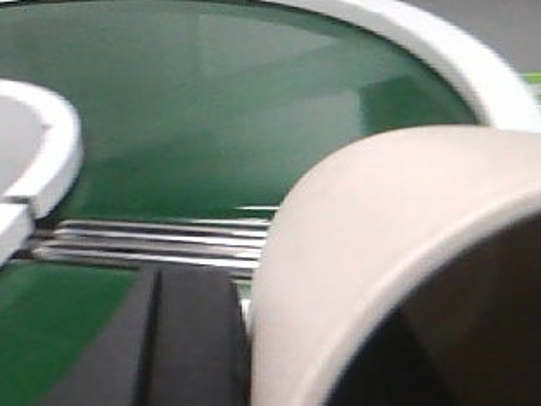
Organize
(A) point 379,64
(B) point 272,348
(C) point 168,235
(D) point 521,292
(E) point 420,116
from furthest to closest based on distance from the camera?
(A) point 379,64 → (E) point 420,116 → (C) point 168,235 → (D) point 521,292 → (B) point 272,348

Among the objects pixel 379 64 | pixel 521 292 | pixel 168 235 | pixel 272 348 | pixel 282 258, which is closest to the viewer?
pixel 272 348

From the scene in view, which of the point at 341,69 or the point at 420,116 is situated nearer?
the point at 420,116

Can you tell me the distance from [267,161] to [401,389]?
92.9 centimetres

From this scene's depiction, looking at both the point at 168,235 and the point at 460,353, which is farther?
the point at 168,235

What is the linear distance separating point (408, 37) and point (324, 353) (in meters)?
1.196

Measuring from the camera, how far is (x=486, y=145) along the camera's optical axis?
116mm

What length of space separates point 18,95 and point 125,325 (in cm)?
114.3

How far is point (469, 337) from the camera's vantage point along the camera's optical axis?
0.557 feet

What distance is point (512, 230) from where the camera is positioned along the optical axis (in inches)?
6.38

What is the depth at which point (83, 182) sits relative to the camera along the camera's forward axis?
1031 mm

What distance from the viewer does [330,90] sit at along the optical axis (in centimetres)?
116.5

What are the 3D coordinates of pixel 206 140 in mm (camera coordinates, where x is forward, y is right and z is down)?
(1088, -81, -79)

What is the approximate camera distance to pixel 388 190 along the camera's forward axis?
0.111 m

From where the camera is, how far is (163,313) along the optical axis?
0.107 meters

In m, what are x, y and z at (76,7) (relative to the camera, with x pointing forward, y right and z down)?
(1.632, -0.376, -0.379)

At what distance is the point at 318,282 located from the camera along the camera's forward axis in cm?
10.1

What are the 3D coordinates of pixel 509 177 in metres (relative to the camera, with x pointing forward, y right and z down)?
(0.092, 0.026, -0.003)

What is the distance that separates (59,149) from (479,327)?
2.973 feet

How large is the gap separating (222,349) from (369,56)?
1.183m

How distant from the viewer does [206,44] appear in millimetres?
1378

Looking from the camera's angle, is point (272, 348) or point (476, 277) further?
point (476, 277)

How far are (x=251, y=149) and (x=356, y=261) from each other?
95.7 cm
